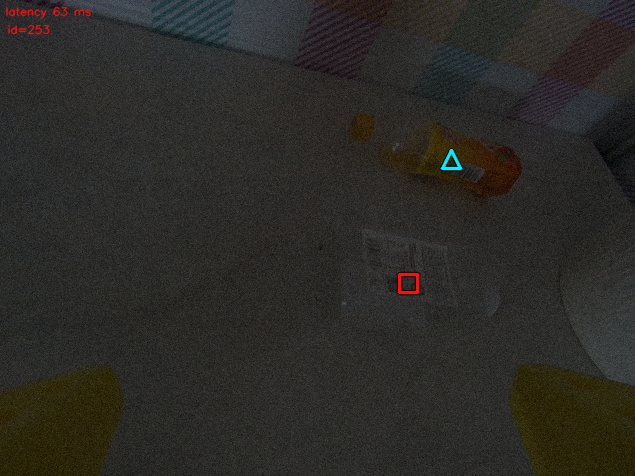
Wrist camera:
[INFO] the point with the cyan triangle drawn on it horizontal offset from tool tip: Right 15.5 centimetres
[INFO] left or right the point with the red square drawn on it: Right
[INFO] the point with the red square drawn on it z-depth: 31.6 centimetres
